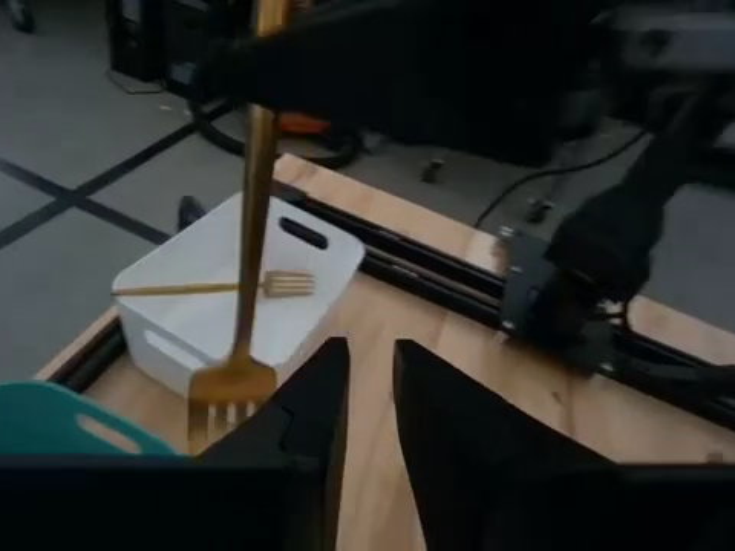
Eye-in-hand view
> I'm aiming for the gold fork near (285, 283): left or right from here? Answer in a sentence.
With the gripper as reference, the gold fork near (285, 283) sits to the left.
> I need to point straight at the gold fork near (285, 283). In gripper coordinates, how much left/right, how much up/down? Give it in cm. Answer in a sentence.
To center the gold fork near (285, 283) on the tool axis, the gripper moves 6.0 cm to the left and 11.9 cm down.
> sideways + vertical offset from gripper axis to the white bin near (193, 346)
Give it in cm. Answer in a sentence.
The sideways and vertical offset from the gripper's axis to the white bin near (193, 346) is 10.7 cm to the left and 10.2 cm down.
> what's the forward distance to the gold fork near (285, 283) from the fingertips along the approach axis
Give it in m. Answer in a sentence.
Along the gripper's pointing direction, the gold fork near (285, 283) lies ahead of the fingertips by 0.373 m.
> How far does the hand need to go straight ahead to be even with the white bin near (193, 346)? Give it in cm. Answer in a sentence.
Along the tool axis, the white bin near (193, 346) sits beyond the tool tip by 20.5 cm.
